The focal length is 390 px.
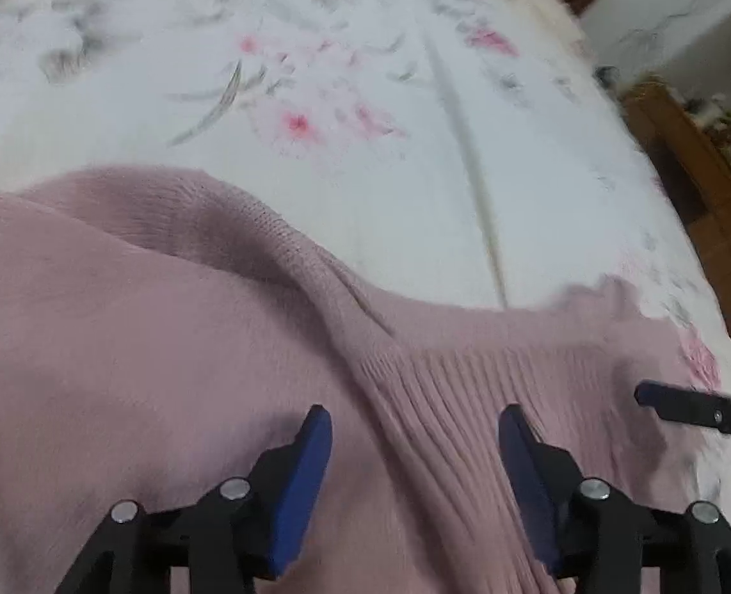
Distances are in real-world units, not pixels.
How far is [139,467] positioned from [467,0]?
80.1 cm

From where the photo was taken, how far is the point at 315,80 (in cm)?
23.5

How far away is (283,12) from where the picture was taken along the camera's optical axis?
0.257 meters

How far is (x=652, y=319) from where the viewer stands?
0.315m

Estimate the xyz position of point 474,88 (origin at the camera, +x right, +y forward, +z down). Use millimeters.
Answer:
(108, 363, -223)

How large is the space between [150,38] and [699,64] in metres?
2.597

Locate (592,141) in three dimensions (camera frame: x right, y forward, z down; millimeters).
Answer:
(337, 495, -246)

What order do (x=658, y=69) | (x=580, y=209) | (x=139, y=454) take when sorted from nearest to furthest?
(x=139, y=454), (x=580, y=209), (x=658, y=69)

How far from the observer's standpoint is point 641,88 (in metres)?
1.554

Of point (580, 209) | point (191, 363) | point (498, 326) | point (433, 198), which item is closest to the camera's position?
point (191, 363)

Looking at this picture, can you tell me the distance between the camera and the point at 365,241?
19.5 centimetres

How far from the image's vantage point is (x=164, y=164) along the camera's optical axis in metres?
0.152

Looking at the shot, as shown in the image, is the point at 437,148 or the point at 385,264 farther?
the point at 437,148

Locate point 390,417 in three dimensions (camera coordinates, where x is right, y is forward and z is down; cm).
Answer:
(0.9, 13.6, 4.3)

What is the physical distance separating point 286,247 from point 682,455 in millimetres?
365

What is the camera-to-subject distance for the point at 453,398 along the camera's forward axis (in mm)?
152

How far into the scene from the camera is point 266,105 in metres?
0.201

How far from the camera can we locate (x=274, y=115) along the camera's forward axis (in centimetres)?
20.1

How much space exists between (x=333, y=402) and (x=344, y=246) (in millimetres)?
80

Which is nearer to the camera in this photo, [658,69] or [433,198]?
[433,198]

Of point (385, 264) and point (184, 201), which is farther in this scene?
point (385, 264)

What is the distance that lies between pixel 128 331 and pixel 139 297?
0.013 meters

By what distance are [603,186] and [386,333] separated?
0.417m
